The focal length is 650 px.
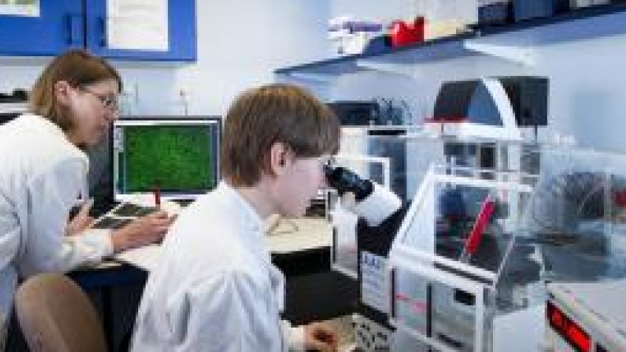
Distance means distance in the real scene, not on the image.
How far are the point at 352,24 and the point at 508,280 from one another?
1873mm

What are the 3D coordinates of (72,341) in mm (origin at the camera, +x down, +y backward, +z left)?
(289, -1121, 422)

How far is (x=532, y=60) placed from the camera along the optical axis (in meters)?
2.24

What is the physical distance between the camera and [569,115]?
2136 mm

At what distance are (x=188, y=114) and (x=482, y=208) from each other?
2244mm

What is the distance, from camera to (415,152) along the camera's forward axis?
154 centimetres

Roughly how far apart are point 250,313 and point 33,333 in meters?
0.38

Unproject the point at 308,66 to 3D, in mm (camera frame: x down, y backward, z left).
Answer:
(-538, -3193, 22)

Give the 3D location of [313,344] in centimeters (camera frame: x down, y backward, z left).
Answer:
(35, -136, 0)

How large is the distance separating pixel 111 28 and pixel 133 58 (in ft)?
0.51

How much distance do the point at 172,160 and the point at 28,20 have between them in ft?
2.62

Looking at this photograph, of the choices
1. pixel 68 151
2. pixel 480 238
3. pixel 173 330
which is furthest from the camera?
pixel 68 151

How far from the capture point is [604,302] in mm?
891

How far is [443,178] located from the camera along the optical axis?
1.35 m

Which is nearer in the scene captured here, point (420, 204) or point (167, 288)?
point (167, 288)

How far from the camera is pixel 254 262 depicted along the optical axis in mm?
1042

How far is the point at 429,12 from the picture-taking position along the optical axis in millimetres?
2740

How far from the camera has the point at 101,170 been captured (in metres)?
2.83

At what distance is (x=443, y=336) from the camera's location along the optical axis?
3.94 feet

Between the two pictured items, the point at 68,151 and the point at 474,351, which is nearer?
the point at 474,351

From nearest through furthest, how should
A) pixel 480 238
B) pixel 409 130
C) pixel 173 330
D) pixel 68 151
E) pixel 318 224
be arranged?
pixel 173 330 → pixel 480 238 → pixel 68 151 → pixel 409 130 → pixel 318 224

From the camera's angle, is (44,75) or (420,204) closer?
(420,204)

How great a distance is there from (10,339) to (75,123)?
1.08 meters
